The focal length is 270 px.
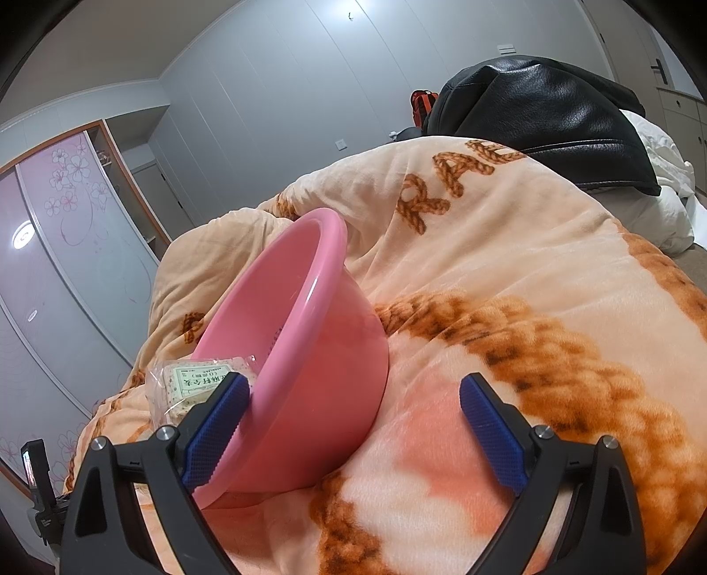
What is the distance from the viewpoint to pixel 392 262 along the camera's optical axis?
354 millimetres

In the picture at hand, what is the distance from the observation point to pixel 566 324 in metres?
0.112

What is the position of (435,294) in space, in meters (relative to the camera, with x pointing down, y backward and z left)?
(-0.006, -0.236, -0.075)

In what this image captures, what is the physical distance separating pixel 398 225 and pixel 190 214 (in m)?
3.493

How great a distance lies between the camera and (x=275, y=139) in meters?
2.260

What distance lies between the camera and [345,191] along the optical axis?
0.430 m

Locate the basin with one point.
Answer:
[309,367]

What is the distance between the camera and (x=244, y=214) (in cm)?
53.6

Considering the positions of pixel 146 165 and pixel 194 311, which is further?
pixel 146 165

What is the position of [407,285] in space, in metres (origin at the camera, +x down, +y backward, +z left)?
(-0.018, -0.297, -0.062)

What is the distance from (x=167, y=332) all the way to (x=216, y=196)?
9.463 feet

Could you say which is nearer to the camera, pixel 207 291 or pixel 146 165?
pixel 207 291

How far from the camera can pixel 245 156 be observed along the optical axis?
2.395 m

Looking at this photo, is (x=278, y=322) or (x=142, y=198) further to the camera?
(x=142, y=198)

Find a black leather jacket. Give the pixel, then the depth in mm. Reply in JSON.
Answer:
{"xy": [551, 119], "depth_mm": 242}

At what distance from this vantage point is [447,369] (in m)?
0.152

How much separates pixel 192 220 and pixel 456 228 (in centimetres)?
357.9

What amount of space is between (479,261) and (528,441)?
195mm

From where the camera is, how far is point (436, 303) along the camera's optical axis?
22.1cm

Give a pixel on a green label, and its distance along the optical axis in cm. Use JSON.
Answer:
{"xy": [195, 385], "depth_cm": 26.1}
